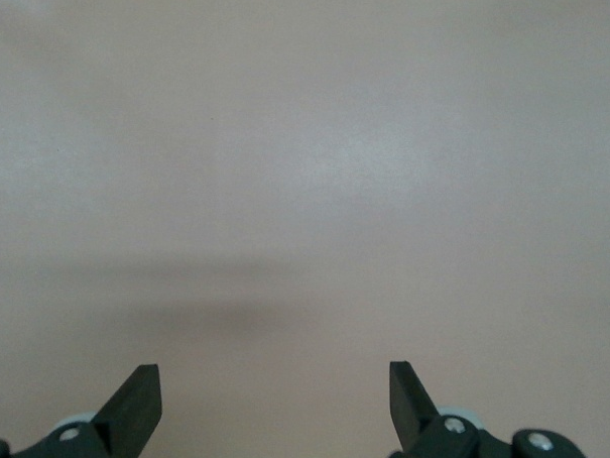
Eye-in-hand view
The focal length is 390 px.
**Question:** depth from camera for pixel (386, 192)
(a) 1392 mm (b) 618 mm (c) 928 mm
**Answer:** (b)

**Question:** Estimate depth: pixel (78, 29).
(a) 591 mm (b) 2748 mm (c) 274 mm (d) 1275 mm
**Answer:** (a)

**Question:** How far away from the viewer does pixel (305, 167) sit?
(a) 613 mm (b) 381 mm
**Answer:** (a)

**Question:** How far is pixel (352, 293) from where the picture was taken?
(a) 1118 mm (b) 628 mm
**Answer:** (b)

**Question:** From the camera, how far is pixel (8, 179)?
(a) 346 mm (b) 605 mm
**Answer:** (b)

**Question:** From where this photo was taken, how far away is pixel (41, 187)?
(a) 329 mm (b) 1118 mm (c) 607 mm (d) 179 mm
**Answer:** (c)

**Question:** i need the depth for pixel (306, 422)
(a) 642 mm (b) 161 mm (c) 321 mm
**Answer:** (a)

